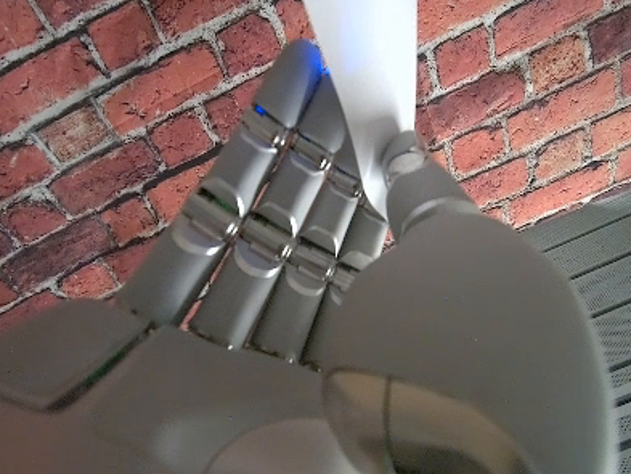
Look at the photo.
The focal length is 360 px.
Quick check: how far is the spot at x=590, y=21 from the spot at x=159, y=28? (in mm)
My estimate is 632 mm.
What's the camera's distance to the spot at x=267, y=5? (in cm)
I'd estimate 50.3 cm.
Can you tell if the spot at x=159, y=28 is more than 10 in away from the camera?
Yes
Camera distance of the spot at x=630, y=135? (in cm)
It's about 62.2 cm away.
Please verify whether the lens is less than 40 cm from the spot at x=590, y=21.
No
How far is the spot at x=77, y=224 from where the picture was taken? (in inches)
23.7 in from the camera.
